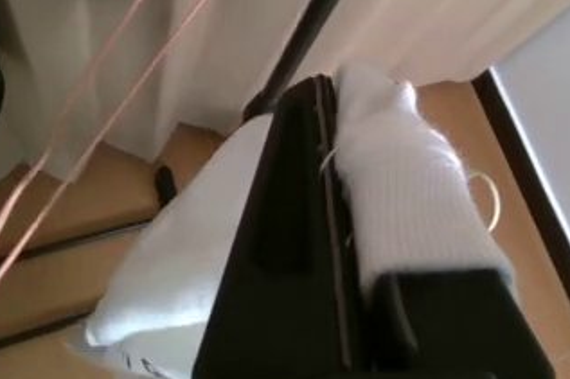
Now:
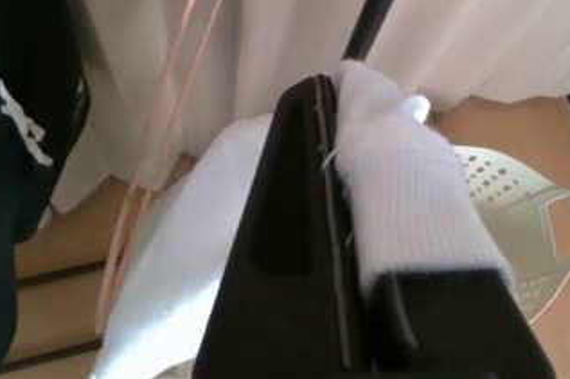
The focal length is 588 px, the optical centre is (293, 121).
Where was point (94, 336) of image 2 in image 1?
[15, 330]
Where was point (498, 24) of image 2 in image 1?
[414, 13]
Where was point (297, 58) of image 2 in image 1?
[220, 43]
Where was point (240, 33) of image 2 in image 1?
[165, 18]
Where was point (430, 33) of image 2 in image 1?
[351, 20]
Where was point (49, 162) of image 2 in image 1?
out of view
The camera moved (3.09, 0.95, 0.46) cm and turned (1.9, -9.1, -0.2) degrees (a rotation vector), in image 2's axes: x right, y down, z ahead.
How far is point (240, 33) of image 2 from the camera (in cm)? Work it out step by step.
In image 1: (165, 18)
Lens distortion: small
Corrected for the turn = (165, 18) rotated by (-1.9, 9.1, 0.2) degrees = (261, 40)
Parallax in x = 261 - 240 = 21 px
Pixels from centre = 261 - 293 = -32 px
Depth = (focal length * move right - pixels from centre * move ahead) / parallax = (588 * 3.09 - (-32) * 0.46) / 21 = (1816.92 - (-14.72)) / 21 = 1831.64 / 21 = 87.2 cm
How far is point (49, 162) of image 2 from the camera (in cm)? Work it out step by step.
In image 1: out of view, so can't triangulate
Estimated depth ≈ 61.5 cm
